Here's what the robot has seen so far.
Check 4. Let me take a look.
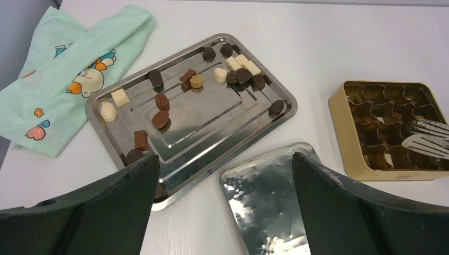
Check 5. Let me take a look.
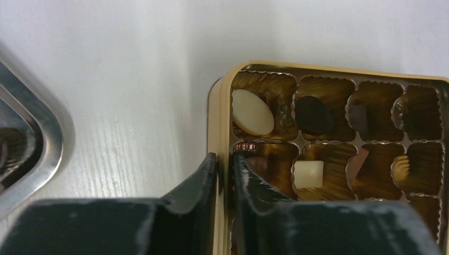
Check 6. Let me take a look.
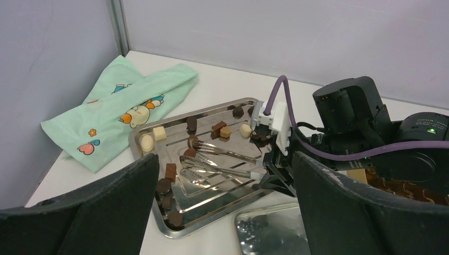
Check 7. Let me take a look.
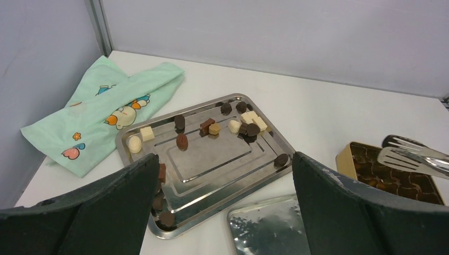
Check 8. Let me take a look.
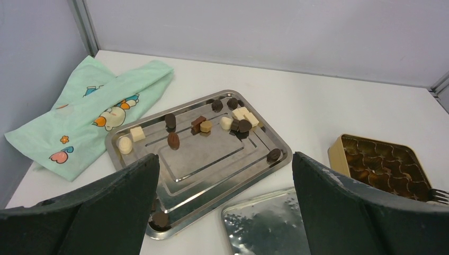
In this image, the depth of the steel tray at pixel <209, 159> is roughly 49 centimetres.
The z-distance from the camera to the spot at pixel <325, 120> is 62 centimetres.
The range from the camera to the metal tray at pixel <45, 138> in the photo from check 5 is 15 centimetres.
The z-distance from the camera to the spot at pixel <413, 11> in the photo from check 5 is 23 centimetres.
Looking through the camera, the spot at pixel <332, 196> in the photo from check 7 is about 9 centimetres away.
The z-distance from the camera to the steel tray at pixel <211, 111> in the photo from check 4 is 45 centimetres.
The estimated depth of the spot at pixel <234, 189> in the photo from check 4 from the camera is 38 centimetres.
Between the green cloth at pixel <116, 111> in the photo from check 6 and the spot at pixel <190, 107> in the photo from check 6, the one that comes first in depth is the green cloth at pixel <116, 111> in the photo from check 6.
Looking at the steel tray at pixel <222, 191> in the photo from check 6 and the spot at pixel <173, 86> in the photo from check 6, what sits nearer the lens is the steel tray at pixel <222, 191> in the photo from check 6.
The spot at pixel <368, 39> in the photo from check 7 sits 67 centimetres from the camera.
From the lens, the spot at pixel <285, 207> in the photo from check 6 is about 45 centimetres away.
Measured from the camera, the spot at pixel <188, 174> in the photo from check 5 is 18 centimetres away.
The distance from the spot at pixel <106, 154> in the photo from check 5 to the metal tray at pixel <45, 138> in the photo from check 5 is 4 centimetres.
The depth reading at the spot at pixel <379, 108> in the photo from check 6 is 27 centimetres.
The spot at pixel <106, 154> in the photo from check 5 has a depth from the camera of 16 centimetres.
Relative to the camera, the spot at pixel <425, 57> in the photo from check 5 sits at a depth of 23 centimetres.
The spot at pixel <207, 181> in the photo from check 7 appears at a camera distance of 46 centimetres.
